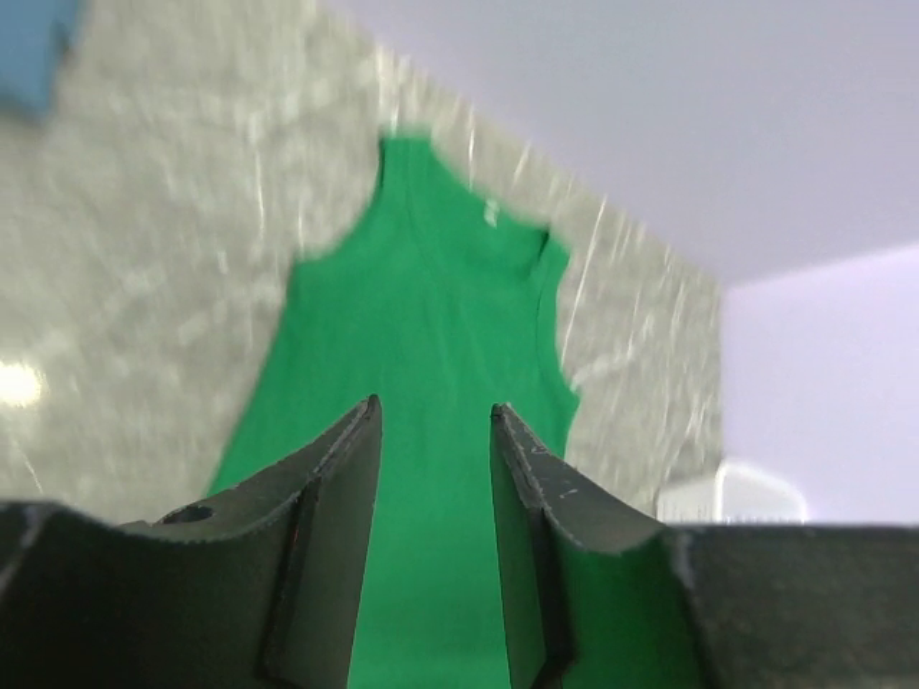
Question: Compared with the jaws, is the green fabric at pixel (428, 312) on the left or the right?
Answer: From what I can see, left.

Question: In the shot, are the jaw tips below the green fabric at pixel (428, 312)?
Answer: Yes.

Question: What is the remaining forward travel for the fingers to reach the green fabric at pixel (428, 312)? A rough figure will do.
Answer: 0.29 m.

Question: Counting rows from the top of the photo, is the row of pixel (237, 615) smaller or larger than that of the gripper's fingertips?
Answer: The row number is larger for pixel (237, 615).

